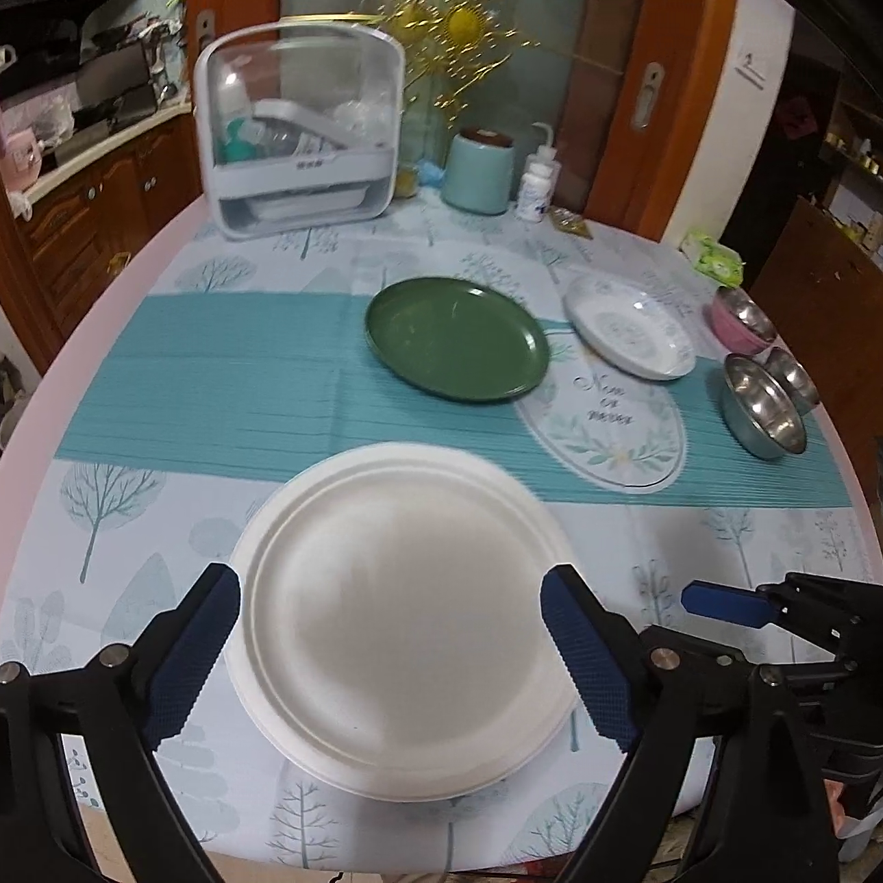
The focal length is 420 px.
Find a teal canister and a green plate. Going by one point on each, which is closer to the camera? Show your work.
Teal canister: pixel (478, 171), depth ≈ 52.4 cm
Green plate: pixel (457, 339), depth ≈ 38.8 cm
Compare the depths: 38.8 < 52.4
Answer: green plate
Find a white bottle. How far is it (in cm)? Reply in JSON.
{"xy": [540, 188], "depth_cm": 54.5}
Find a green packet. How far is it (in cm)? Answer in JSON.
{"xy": [714, 257], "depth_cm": 59.8}
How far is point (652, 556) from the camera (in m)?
0.28
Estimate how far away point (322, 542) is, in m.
0.26
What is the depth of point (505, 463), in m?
0.32
